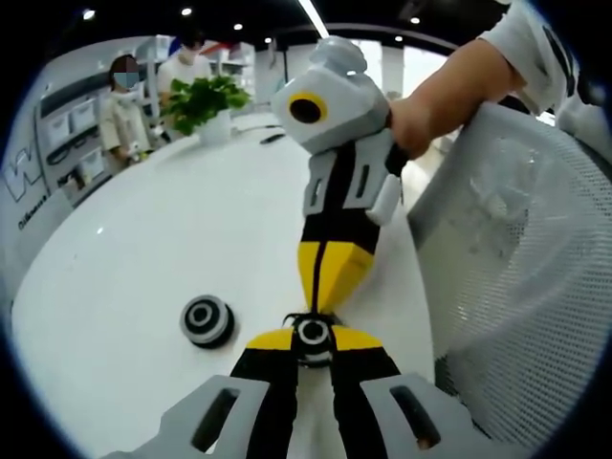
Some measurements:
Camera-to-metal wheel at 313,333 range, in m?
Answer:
0.123 metres.
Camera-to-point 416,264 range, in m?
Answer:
0.185 metres.
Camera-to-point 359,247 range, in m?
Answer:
0.115 metres.
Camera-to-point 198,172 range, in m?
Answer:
0.420 metres.
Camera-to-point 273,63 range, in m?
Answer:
1.608 metres.
